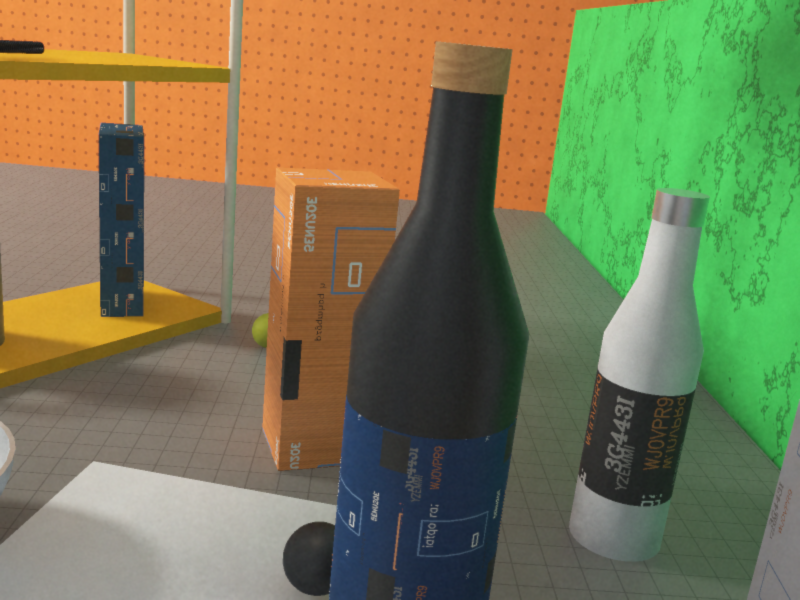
proximity winner the spot at pixel [590, 490] vs the box at pixel [121, 219] - the spot at pixel [590, 490]
proximity winner the spot at pixel [501, 224] vs the bottle at pixel [643, 392] - the bottle at pixel [643, 392]
proximity winner the spot at pixel [233, 169] vs the spot at pixel [88, 89] - the spot at pixel [233, 169]
depth reading for the spot at pixel [545, 549] - 535 millimetres
the spot at pixel [283, 518] depth value - 538 millimetres
the spot at pixel [663, 289] distance from lens - 492 millimetres
spatial distance the box at pixel [121, 219] to the spot at pixel [545, 549] - 498 millimetres
